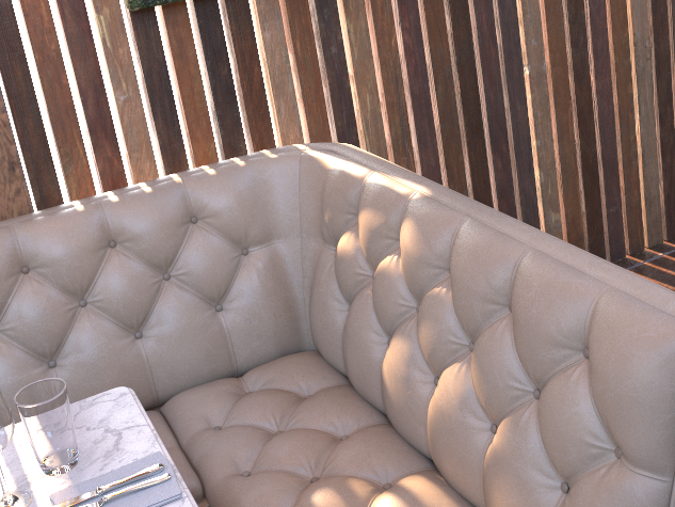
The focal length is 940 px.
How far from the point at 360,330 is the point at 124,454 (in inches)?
32.7

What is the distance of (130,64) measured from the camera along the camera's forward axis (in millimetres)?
2740

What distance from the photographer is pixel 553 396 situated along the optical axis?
177 centimetres

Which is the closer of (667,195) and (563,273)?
(563,273)

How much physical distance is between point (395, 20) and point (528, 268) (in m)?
1.47

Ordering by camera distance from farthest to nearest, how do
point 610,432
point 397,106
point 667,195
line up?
point 667,195 > point 397,106 > point 610,432

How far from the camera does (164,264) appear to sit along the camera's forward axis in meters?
2.71

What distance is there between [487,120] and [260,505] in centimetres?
166

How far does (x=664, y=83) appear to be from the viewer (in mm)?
3587

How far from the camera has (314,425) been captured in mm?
2494

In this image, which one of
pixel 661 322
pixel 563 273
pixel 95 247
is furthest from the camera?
pixel 95 247

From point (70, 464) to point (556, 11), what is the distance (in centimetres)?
232

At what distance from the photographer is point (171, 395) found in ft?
9.03

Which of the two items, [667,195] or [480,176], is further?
[667,195]

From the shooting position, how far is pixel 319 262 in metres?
2.75

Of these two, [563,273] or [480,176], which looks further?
[480,176]

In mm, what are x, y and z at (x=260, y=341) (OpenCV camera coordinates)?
(-223, 252, 2802)

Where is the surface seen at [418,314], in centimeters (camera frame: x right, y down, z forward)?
(19, 14, 223)

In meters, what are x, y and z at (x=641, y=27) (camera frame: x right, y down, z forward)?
(1.15, -0.85, 3.46)

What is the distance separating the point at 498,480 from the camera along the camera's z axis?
194 centimetres

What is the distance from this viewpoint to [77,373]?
262 centimetres

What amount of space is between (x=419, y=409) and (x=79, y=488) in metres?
0.84

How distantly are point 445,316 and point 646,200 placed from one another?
1905 millimetres
